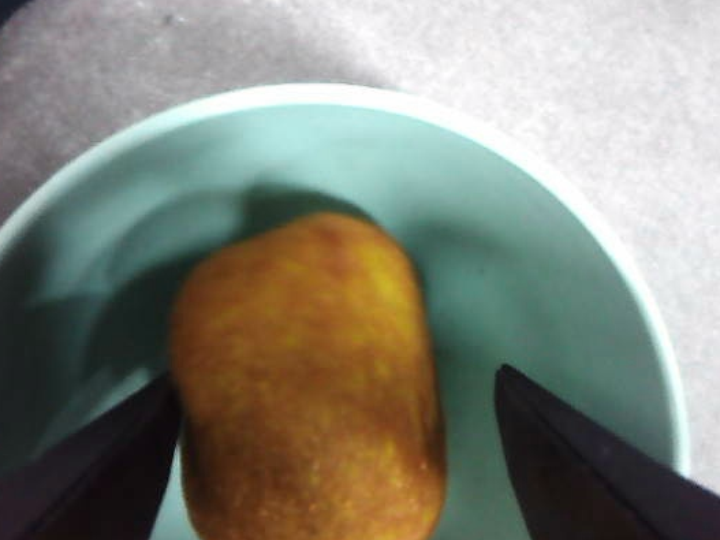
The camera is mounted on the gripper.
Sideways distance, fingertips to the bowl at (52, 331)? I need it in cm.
left: 6 centimetres

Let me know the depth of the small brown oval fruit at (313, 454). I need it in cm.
10 centimetres

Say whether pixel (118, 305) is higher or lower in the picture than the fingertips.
higher

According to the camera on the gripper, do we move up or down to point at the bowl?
up

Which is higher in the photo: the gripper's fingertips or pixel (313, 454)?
the gripper's fingertips

